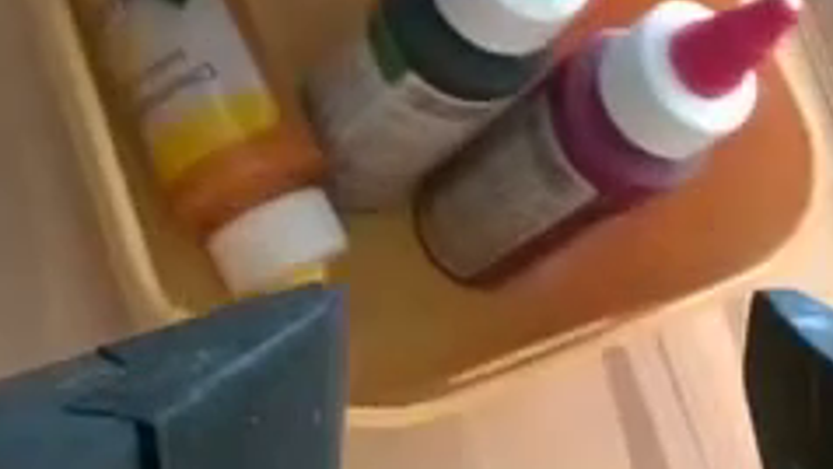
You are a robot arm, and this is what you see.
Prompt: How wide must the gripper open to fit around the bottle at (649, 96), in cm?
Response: 3.1

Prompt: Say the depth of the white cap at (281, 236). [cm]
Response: 24.1

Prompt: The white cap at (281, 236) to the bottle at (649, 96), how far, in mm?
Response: 84

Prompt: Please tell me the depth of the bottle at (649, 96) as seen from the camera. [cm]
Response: 20.9

